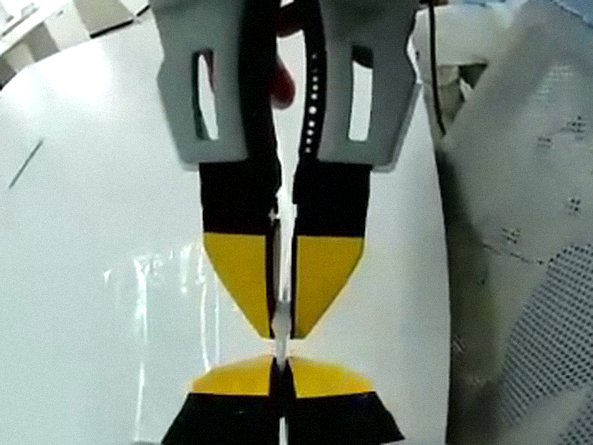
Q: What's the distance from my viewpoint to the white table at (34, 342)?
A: 25.3 centimetres.
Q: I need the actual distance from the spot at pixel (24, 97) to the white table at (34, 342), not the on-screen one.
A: 79.5 centimetres.
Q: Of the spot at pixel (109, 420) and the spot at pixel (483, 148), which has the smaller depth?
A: The spot at pixel (109, 420).
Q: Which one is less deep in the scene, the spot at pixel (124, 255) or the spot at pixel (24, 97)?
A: The spot at pixel (124, 255).
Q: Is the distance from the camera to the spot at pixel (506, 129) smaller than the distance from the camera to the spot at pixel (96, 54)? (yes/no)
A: Yes.
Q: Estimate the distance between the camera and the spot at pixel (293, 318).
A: 14.7 centimetres.
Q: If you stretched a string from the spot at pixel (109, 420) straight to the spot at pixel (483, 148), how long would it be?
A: 35.3 centimetres.
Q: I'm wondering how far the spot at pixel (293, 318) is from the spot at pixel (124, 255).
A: 21.7 centimetres.
